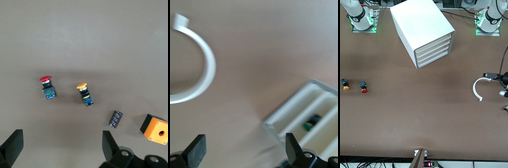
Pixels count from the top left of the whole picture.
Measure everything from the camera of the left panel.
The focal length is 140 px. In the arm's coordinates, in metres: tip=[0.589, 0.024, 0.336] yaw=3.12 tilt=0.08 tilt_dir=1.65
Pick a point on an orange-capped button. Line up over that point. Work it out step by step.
Orange-capped button: at (84, 92)
Going straight down, the gripper lands at: (68, 83)
Gap right in the picture ~ 0.057 m
Gap up in the picture ~ -0.032 m
Picture right, in the arm's axes = (cos(yaw), sin(yaw)) = (cos(3.12), sin(3.12)) = (-1.000, 0.022)
Picture up, in the arm's axes = (-sin(yaw), cos(yaw)) = (-0.022, -1.000)
Move = gap right * picture right + gap up * picture up = 0.057 * (-1.000, 0.022) + (-0.032) * (-0.022, -1.000) = (-0.056, 0.033) m
Target = tip + move = (0.589, 0.024) + (-0.056, 0.033) = (0.533, 0.057) m
Length of the move = sqrt((-0.056)**2 + 0.033**2) = 0.065 m
Lined up before the move (within 0.02 m)? 0.065 >= 0.02, so no
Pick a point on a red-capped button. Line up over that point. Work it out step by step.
Red-capped button: at (47, 86)
Going straight down, the gripper lands at: (68, 83)
Gap right in the picture ~ -0.073 m
Gap up in the picture ~ -0.010 m
Picture right, in the arm's axes = (cos(yaw), sin(yaw)) = (cos(3.12), sin(3.12)) = (-1.000, 0.022)
Picture up, in the arm's axes = (-sin(yaw), cos(yaw)) = (-0.022, -1.000)
Move = gap right * picture right + gap up * picture up = -0.073 * (-1.000, 0.022) + (-0.010) * (-0.022, -1.000) = (0.073, 0.008) m
Target = tip + move = (0.589, 0.024) + (0.073, 0.008) = (0.662, 0.032) m
Length of the move = sqrt(0.073**2 + 0.008**2) = 0.073 m
Lined up before the move (within 0.02 m)? 0.073 >= 0.02, so no
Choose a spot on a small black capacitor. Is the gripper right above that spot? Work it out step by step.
Small black capacitor: at (116, 119)
Going straight down, the gripper lands at: (68, 83)
Gap right in the picture ~ 0.177 m
Gap up in the picture ~ -0.135 m
Picture right, in the arm's axes = (cos(yaw), sin(yaw)) = (cos(3.12), sin(3.12)) = (-1.000, 0.022)
Picture up, in the arm's axes = (-sin(yaw), cos(yaw)) = (-0.022, -1.000)
Move = gap right * picture right + gap up * picture up = 0.177 * (-1.000, 0.022) + (-0.135) * (-0.022, -1.000) = (-0.174, 0.139) m
Target = tip + move = (0.589, 0.024) + (-0.174, 0.139) = (0.415, 0.163) m
Length of the move = sqrt((-0.174)**2 + 0.139**2) = 0.223 m
Lined up (within 0.02 m)? 0.223 >= 0.02, so no
